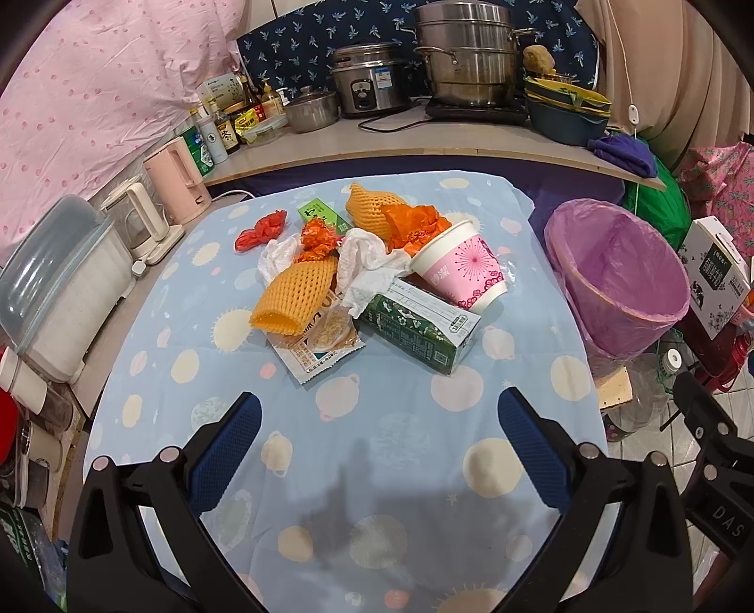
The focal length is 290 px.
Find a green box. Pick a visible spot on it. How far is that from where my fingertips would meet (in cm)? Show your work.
Where the fingertips would meet: pixel (377, 381), depth: about 13.1 cm
Green box: pixel (430, 328), depth: about 24.1 cm
Forward = object depth - fingertip depth = 24.1 - 13.1 = 11.0 cm
Right of the fingertips: about 4.5 cm
Down from the fingertips: about -1.5 cm
Distance = sqrt(forward^2 + right^2 + down^2) = sqrt(11.0^2 + 4.5^2 + (-1.5)^2) = 12.0 cm
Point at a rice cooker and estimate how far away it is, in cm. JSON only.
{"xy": [367, 73], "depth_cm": 66.5}
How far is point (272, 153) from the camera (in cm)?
72.9
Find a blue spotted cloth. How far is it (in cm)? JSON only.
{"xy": [381, 488], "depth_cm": 20.3}
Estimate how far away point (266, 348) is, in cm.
31.2
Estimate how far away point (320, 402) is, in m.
0.262
